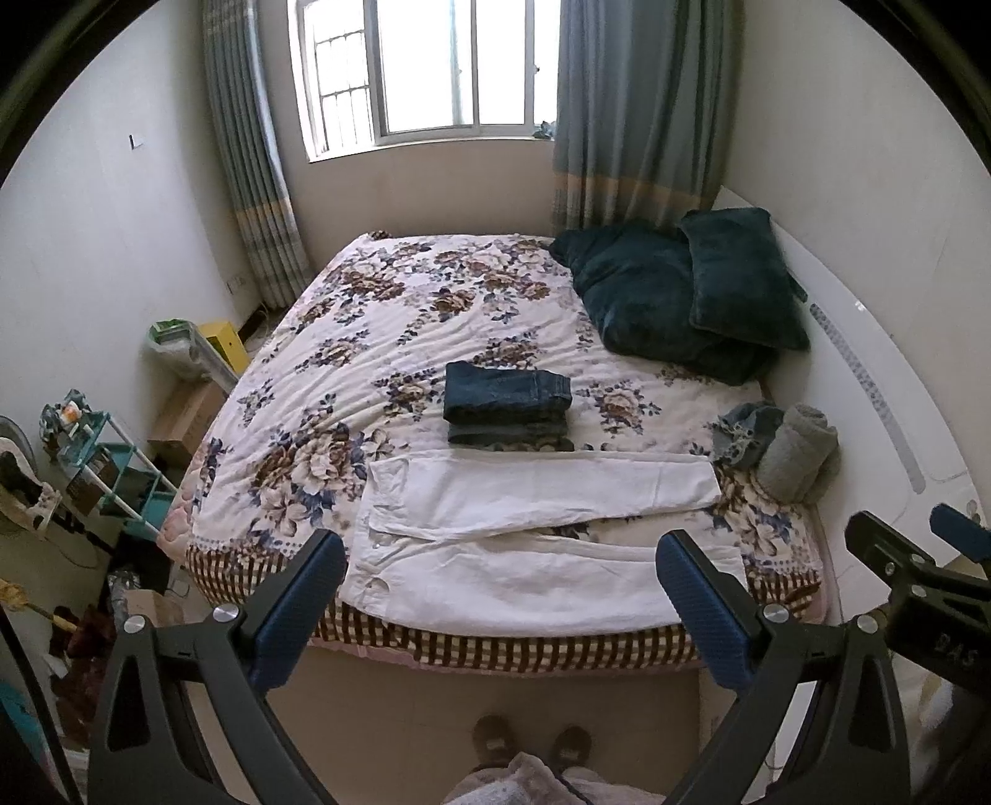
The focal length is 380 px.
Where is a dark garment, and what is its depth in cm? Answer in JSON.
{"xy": [480, 395], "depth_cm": 88.8}
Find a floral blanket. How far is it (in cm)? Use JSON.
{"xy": [342, 389], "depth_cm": 102.1}
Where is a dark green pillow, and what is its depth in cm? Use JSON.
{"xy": [741, 300], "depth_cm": 90.5}
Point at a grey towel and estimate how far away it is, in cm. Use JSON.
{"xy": [741, 434], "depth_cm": 85.8}
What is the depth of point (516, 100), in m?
1.435
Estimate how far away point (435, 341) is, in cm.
116.0
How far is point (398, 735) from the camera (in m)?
0.772
